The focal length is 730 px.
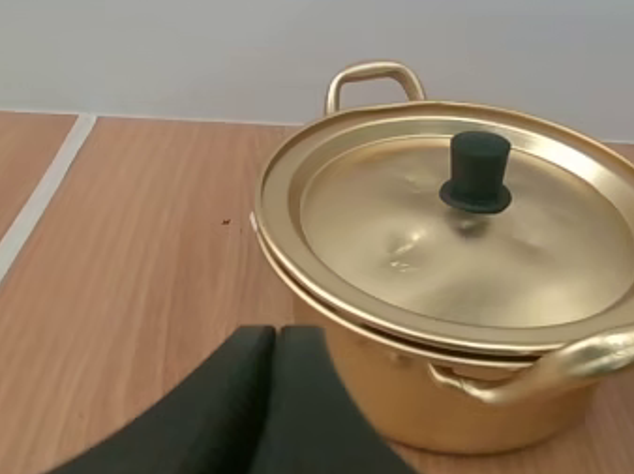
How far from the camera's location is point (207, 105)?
487 millimetres

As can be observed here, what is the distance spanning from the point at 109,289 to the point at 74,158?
0.131 m

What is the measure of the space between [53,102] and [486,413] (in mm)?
363

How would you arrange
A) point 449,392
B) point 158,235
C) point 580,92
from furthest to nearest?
1. point 580,92
2. point 158,235
3. point 449,392

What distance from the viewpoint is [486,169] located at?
10.59 inches

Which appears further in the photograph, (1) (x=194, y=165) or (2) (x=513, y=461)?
(1) (x=194, y=165)

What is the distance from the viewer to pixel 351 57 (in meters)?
0.463

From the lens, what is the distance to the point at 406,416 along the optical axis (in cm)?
26.5

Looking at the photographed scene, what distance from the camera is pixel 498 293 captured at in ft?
0.806

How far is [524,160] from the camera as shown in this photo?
32.4cm

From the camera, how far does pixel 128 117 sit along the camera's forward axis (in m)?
0.491

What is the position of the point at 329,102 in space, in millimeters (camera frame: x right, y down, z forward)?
(6, -65, 349)

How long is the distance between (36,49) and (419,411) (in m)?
0.348

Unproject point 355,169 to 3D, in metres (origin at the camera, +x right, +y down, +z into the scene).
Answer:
(0.016, -0.029, 0.308)

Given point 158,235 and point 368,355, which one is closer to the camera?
point 368,355

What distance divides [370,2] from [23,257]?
24.6 cm

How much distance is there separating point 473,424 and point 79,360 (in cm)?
16.3

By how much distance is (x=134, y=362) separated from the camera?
313mm

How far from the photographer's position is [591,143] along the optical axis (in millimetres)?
327

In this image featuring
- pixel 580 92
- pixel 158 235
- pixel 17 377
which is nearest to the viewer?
pixel 17 377

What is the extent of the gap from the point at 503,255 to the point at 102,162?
274mm

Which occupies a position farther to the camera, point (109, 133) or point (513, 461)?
point (109, 133)

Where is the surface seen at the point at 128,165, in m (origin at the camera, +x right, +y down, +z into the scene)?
(-0.112, -0.043, 0.440)
